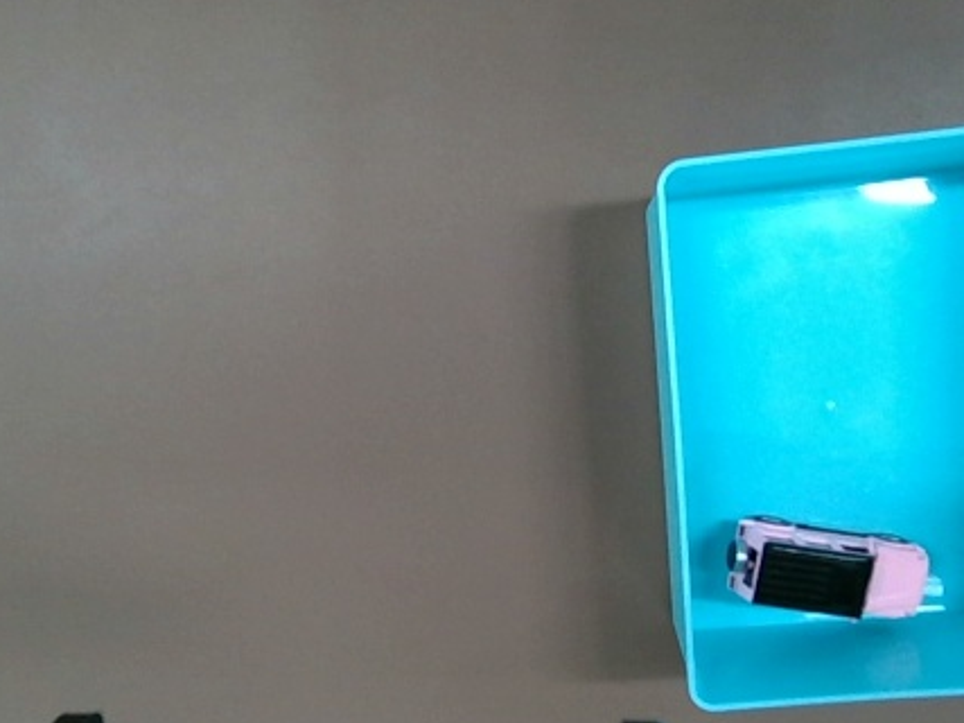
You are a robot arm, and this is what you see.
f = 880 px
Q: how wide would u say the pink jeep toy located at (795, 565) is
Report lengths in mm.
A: 55 mm
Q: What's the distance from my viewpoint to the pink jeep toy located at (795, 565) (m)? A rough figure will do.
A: 0.55 m
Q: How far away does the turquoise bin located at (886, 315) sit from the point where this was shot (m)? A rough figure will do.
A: 0.57 m
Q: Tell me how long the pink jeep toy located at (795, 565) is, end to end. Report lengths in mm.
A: 124 mm
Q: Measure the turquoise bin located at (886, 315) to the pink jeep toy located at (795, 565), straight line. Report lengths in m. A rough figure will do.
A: 0.18 m
